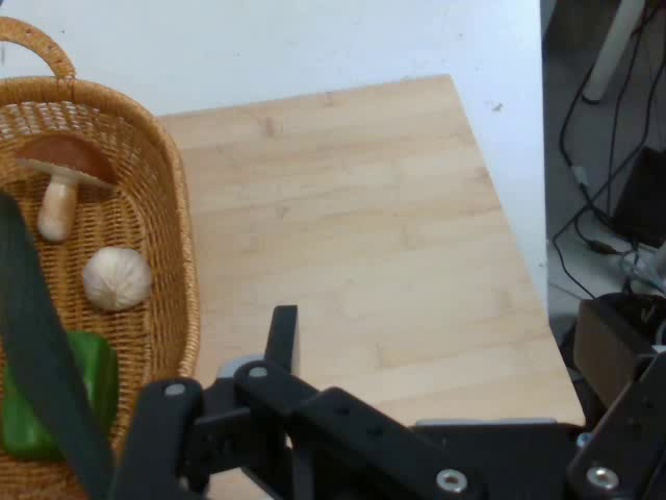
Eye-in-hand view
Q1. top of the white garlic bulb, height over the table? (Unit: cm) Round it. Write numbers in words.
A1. seven centimetres

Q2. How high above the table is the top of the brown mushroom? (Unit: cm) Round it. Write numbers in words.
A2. nine centimetres

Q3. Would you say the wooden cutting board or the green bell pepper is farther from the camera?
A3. the wooden cutting board

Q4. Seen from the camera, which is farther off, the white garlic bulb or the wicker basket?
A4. the wicker basket

